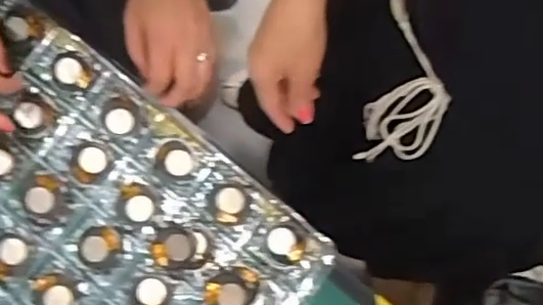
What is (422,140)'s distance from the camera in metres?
0.492

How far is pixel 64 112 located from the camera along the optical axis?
2.077 ft

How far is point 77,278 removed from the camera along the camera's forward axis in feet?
2.013

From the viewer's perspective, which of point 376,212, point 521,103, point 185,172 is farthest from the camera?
point 376,212

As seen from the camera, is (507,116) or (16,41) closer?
(507,116)

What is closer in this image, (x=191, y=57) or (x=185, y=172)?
(x=191, y=57)

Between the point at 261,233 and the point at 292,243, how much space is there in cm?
3.2

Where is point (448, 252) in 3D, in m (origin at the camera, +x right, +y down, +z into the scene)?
(0.197, 0.112, 0.725)

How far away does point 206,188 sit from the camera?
2.067 feet

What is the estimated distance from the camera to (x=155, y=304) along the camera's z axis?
605 millimetres

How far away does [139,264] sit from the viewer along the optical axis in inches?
24.50

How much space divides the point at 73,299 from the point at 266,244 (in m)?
0.196

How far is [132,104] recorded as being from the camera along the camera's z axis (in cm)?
63.3

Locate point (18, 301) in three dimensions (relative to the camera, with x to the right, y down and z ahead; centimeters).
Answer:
(-24.7, 14.6, 61.0)

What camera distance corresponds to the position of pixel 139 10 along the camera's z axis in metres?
0.576

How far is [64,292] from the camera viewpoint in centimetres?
61.2

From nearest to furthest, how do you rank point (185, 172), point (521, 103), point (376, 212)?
point (521, 103), point (185, 172), point (376, 212)

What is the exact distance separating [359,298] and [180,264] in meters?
0.182

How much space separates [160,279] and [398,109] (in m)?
0.283

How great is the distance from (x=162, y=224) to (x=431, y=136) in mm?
276

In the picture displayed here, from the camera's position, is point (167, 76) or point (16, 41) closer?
point (167, 76)

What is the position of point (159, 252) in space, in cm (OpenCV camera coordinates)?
(-10.7, 9.5, 60.1)

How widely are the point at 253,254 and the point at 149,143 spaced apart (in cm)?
15.3
